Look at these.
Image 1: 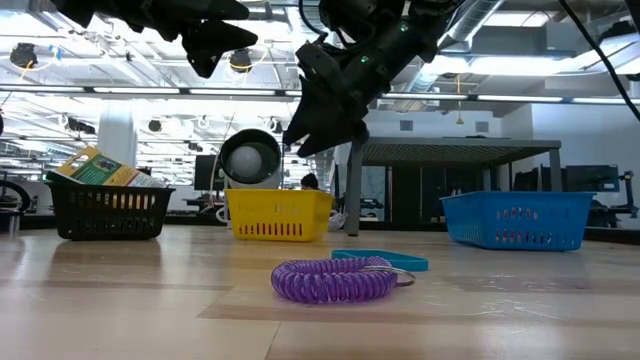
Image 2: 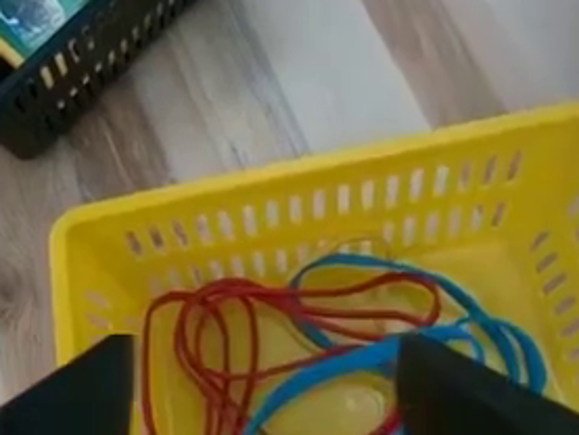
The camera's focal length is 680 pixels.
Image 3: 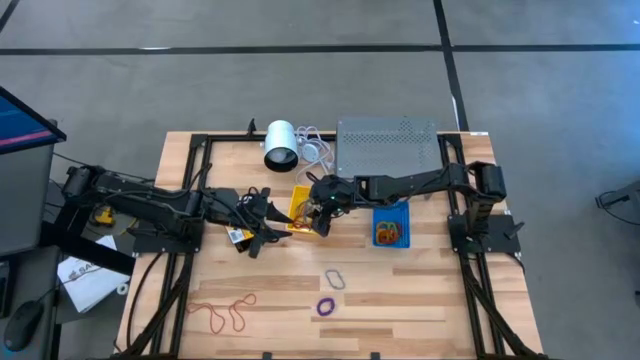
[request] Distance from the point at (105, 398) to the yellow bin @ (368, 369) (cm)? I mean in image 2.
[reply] about 14.1 cm
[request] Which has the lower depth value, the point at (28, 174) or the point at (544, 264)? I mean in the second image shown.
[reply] the point at (544, 264)
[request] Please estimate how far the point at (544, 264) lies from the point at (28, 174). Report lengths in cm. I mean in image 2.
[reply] about 18.8 cm
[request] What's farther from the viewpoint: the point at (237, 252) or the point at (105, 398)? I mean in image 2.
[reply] the point at (237, 252)
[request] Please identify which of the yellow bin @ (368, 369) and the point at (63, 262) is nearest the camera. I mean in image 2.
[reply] the point at (63, 262)
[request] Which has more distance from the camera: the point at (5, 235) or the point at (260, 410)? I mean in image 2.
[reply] the point at (5, 235)
